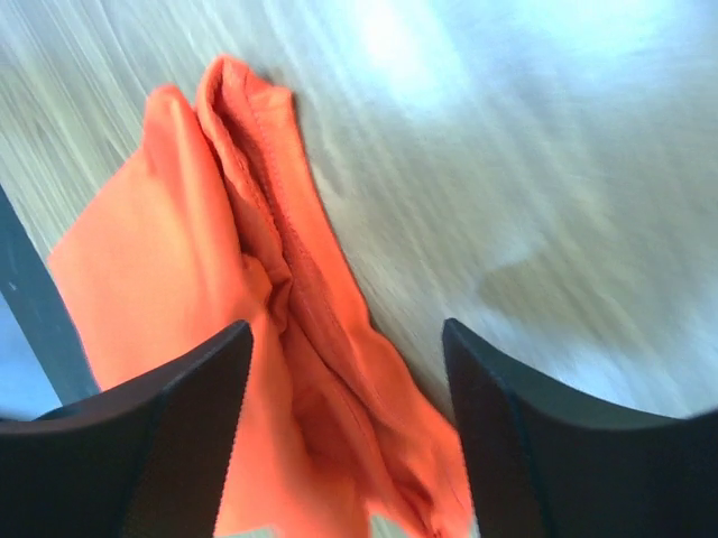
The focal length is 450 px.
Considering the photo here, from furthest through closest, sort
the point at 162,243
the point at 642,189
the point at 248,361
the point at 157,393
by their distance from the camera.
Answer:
the point at 162,243
the point at 248,361
the point at 642,189
the point at 157,393

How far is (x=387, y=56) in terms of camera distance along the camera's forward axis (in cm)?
15.3

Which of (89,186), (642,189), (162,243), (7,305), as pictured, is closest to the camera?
(642,189)

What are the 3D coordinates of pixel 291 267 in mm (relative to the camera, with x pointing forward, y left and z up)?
(200, 32, 2)

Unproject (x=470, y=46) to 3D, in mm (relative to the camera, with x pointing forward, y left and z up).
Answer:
(138, -34, 71)

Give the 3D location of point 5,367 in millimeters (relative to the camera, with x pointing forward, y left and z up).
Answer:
(528, 429, -114)

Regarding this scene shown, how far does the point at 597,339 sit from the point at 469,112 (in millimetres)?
85

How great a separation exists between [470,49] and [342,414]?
15.2 cm

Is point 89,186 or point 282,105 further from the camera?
point 89,186

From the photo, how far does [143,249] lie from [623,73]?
7.97 inches

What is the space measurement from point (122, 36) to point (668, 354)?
0.909ft

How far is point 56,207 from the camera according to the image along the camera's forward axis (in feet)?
1.064

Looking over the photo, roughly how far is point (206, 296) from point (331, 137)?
0.083 m

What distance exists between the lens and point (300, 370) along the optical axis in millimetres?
205

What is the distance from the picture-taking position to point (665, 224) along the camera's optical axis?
0.124 m

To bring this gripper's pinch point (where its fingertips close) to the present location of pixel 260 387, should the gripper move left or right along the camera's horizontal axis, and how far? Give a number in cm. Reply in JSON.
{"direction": "left", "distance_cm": 3.6}

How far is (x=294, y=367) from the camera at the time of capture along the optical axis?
206 millimetres

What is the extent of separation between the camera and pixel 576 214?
0.445 ft

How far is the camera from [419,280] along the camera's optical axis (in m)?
0.173

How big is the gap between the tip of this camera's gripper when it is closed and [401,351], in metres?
0.047

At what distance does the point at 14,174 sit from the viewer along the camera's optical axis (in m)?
0.349

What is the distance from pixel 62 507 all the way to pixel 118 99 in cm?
24.2

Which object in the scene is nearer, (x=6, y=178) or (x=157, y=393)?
(x=157, y=393)

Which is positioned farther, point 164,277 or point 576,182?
point 164,277

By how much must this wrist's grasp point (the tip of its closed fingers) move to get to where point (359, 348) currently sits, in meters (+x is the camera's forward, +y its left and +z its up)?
(0.041, -0.004, -0.013)

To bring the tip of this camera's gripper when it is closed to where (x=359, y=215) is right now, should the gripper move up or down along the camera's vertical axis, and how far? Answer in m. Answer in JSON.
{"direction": "up", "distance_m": 0.042}

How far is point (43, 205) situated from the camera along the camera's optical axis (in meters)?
0.335
